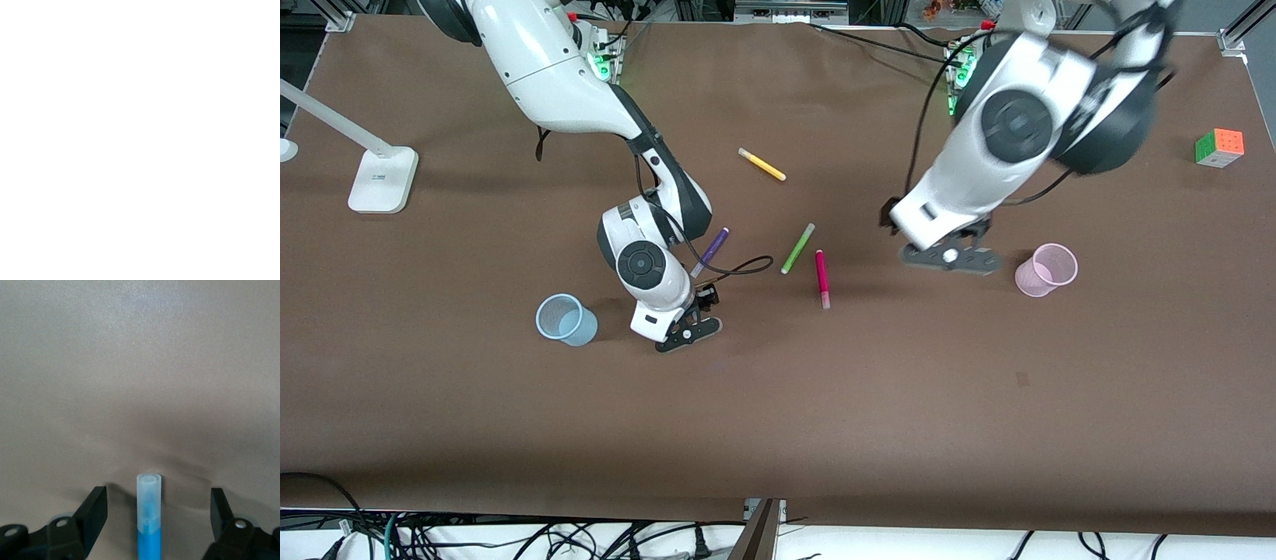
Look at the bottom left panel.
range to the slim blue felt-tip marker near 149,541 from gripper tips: 26mm
